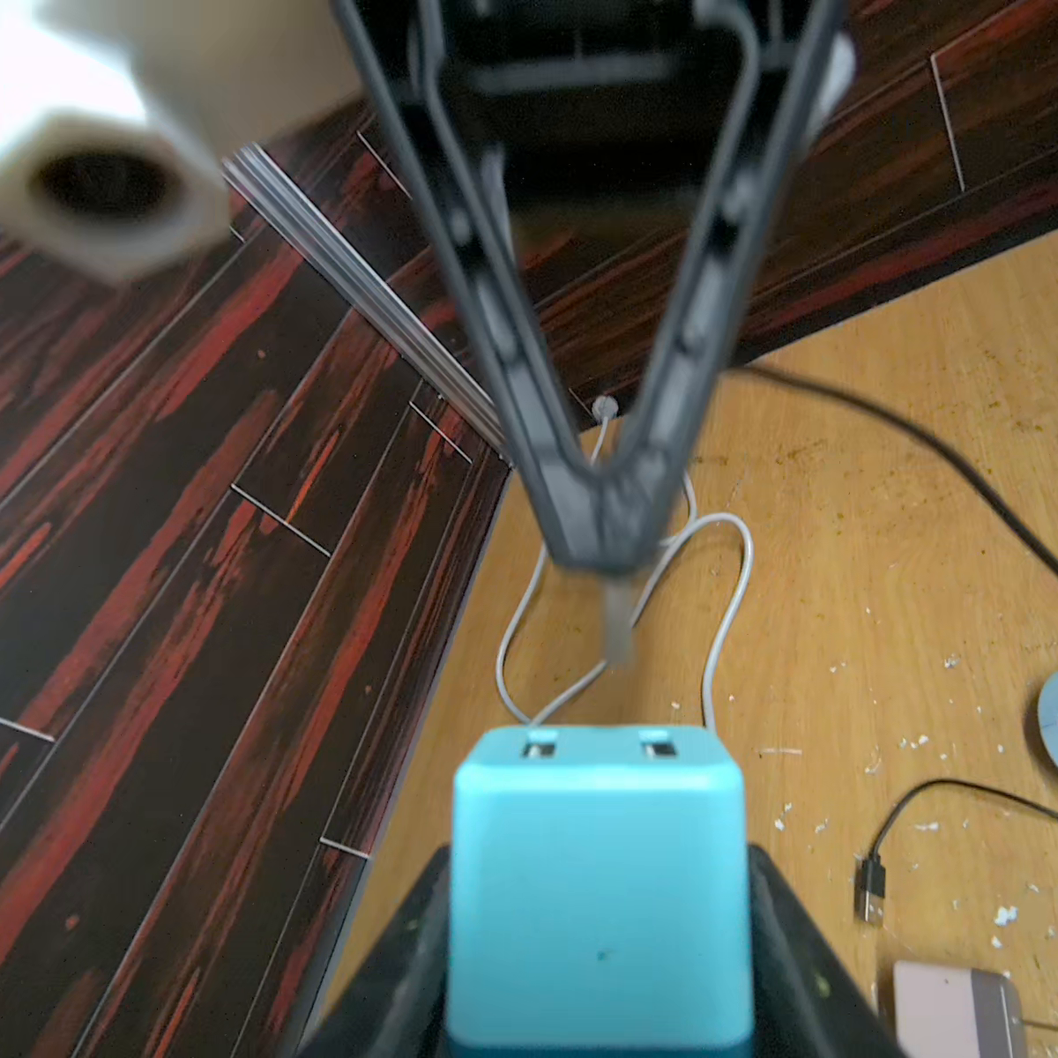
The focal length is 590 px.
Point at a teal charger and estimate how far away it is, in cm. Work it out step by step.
Pixel: (599, 861)
Endpoints: (450, 892), (748, 892)
Span in pixels = 748 - 450 = 298 px
Real span: about 3.4 cm
Depth = focal length * real span / span in pixels = 590 * 3.4 / 298 = 6.7 cm
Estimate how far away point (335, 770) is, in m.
0.558
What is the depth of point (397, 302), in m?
0.693
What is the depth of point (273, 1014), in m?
0.479
